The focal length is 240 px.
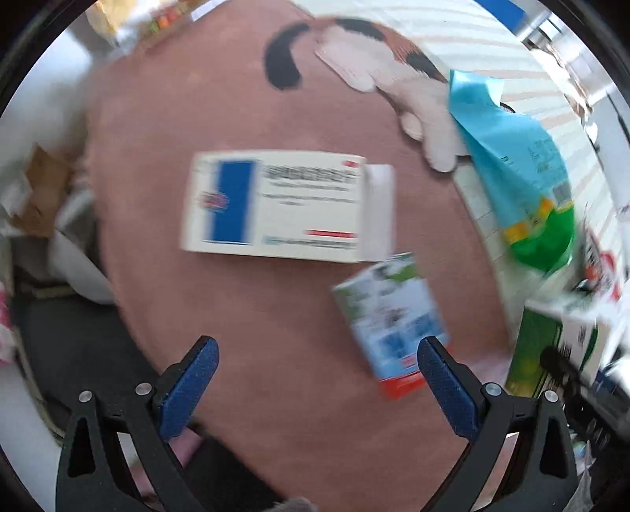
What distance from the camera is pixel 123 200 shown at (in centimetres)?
17.4

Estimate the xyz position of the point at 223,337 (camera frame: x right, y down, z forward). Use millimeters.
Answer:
(-73, 55, 174)

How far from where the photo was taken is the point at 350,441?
0.177m

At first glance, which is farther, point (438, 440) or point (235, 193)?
point (438, 440)

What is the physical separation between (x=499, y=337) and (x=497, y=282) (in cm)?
5.3

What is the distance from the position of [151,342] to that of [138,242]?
91 millimetres

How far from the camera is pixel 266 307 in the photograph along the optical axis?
173 mm

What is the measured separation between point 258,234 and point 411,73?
210 mm

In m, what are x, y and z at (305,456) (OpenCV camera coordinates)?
(-0.011, 0.179, 0.178)

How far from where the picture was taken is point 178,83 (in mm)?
168

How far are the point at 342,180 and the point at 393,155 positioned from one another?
5.6cm

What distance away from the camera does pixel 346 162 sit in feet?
0.492

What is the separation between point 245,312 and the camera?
0.567 feet

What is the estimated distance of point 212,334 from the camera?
0.174 m

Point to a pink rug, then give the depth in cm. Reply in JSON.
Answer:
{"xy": [236, 315], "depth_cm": 17.3}

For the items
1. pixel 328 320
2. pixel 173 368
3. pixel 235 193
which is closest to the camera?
pixel 173 368

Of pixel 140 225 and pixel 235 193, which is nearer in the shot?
pixel 235 193

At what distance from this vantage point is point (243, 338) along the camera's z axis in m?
0.174
